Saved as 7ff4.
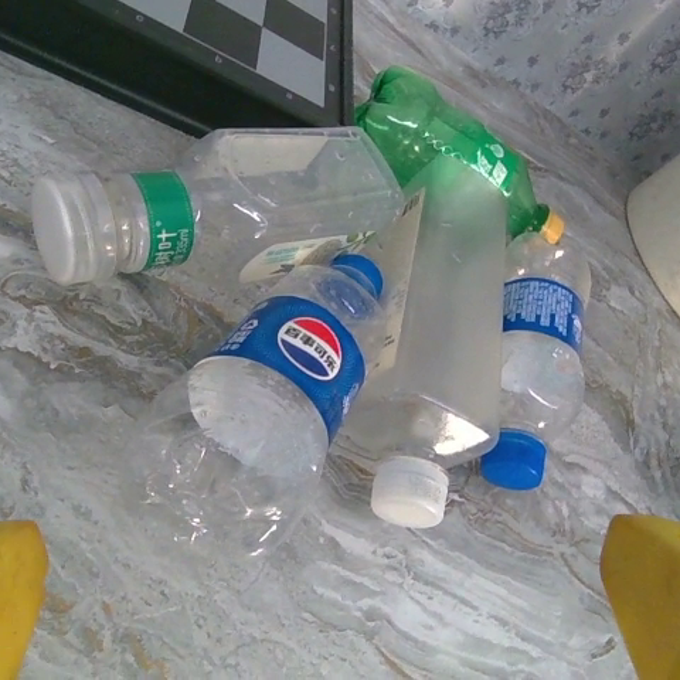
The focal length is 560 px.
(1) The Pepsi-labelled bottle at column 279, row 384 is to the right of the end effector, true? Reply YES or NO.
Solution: NO
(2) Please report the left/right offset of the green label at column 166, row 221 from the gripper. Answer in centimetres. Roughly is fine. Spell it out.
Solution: Six centimetres to the left
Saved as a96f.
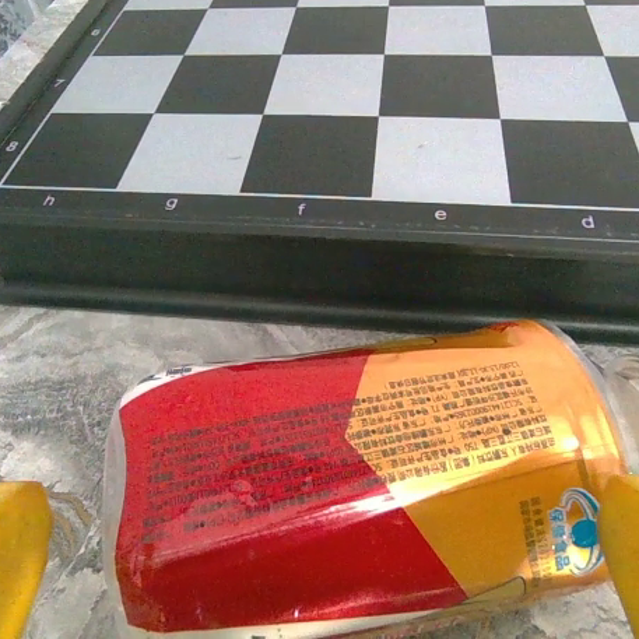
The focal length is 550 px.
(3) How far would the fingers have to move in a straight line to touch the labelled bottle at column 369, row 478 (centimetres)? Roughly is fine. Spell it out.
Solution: One centimetre
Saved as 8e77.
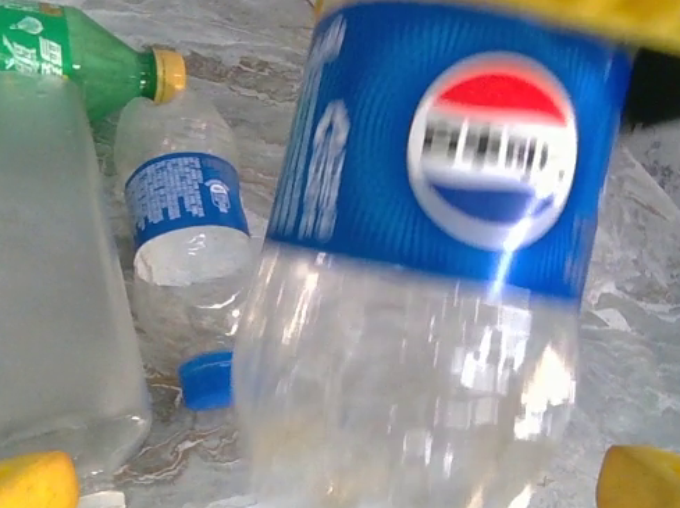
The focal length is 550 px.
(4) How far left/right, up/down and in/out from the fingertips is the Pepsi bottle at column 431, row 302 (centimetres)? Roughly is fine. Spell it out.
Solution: Two centimetres to the right / three centimetres up / one centimetre forward
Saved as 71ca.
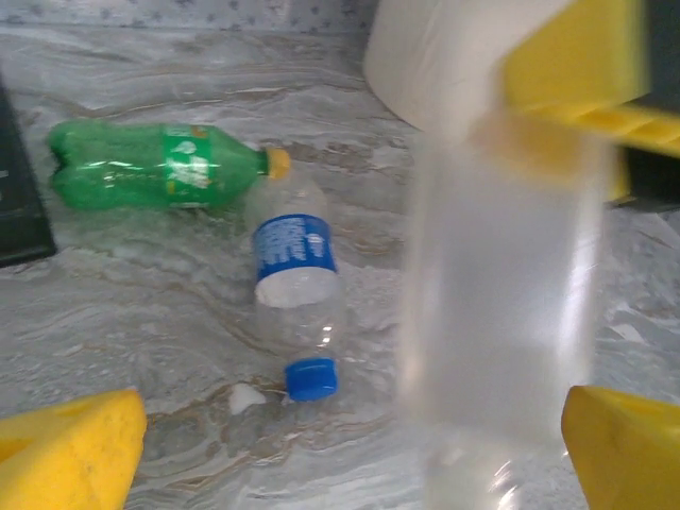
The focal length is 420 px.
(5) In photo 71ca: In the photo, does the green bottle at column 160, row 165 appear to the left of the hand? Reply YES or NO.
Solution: YES
